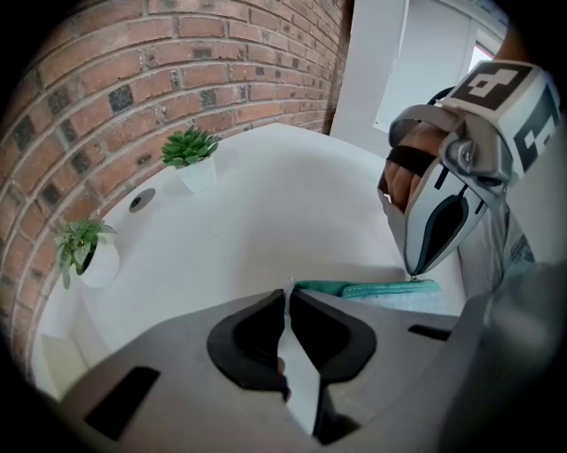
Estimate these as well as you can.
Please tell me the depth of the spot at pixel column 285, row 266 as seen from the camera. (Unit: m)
0.128 m
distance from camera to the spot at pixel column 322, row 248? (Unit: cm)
14.2 cm
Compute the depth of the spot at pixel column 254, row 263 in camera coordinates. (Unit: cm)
12.8 cm
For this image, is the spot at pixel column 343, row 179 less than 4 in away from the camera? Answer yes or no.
no
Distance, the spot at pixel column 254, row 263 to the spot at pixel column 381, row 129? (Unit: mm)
1004 mm
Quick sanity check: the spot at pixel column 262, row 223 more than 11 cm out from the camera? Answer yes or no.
yes
